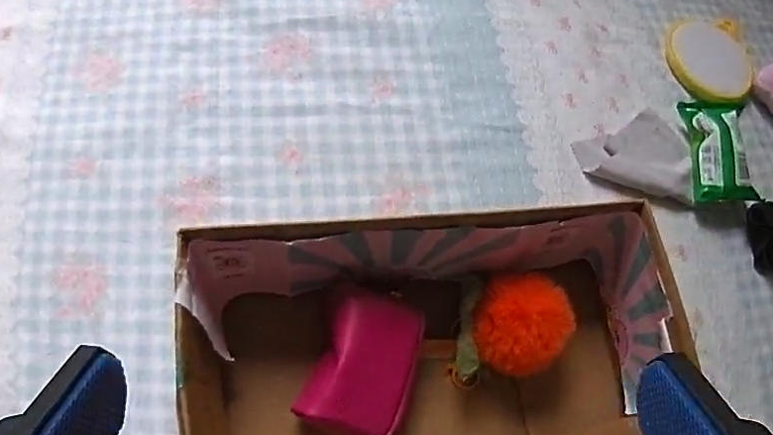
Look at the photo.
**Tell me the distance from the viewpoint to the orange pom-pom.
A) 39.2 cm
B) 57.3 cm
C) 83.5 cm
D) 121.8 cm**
A)

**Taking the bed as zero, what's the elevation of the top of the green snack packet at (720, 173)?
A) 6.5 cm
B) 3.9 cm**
B)

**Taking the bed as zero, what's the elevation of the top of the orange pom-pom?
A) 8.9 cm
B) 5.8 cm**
B)

